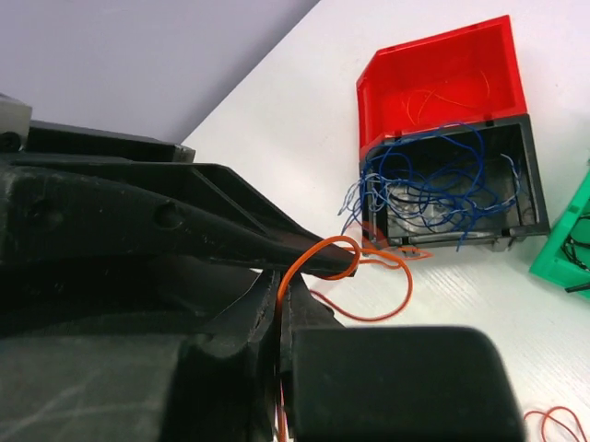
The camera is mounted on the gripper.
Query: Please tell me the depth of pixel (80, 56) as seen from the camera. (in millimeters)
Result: 477 mm
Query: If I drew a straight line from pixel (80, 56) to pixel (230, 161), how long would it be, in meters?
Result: 0.244 m
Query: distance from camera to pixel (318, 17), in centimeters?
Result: 59.6 cm
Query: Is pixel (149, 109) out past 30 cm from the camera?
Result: yes
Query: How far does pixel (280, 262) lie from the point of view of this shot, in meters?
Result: 0.137 m
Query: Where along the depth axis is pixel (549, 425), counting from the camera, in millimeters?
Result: 335 mm
